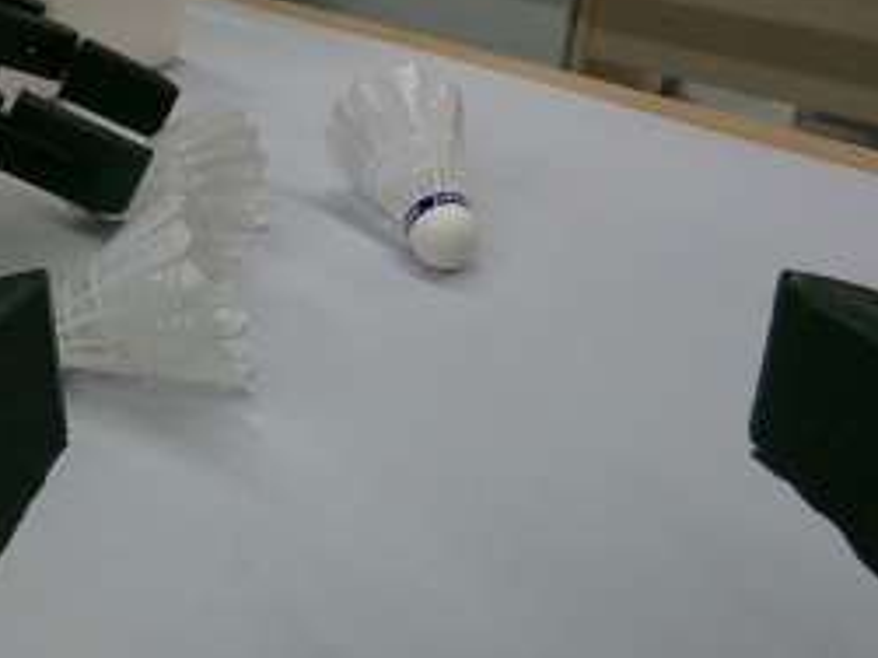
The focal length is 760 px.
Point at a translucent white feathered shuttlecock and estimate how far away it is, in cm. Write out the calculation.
Pixel: (152, 316)
Edges: (153, 204), (153, 376)
Apparent size = 376 - 204 = 172 px
Real size ~ 4.9 cm
Depth = focal length * real size / apparent size = 760 * 4.9 / 172 = 21.7 cm
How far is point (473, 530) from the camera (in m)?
0.188
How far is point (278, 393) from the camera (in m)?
0.229
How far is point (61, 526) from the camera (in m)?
0.185
